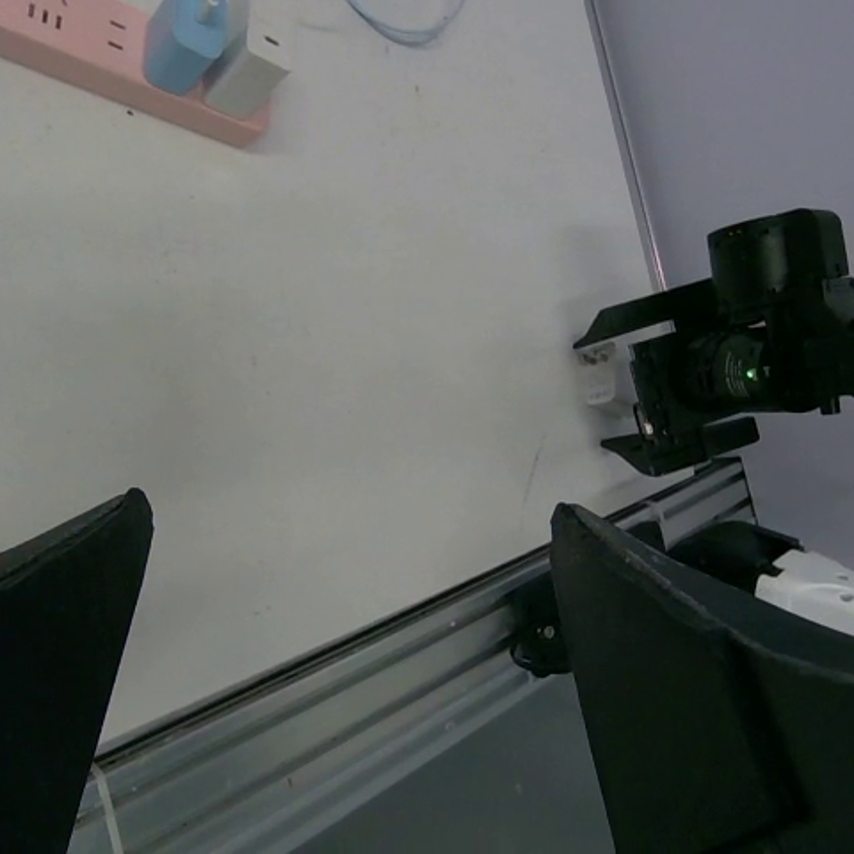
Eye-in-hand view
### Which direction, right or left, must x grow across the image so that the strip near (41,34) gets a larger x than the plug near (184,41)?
left

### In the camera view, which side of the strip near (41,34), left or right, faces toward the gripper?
right

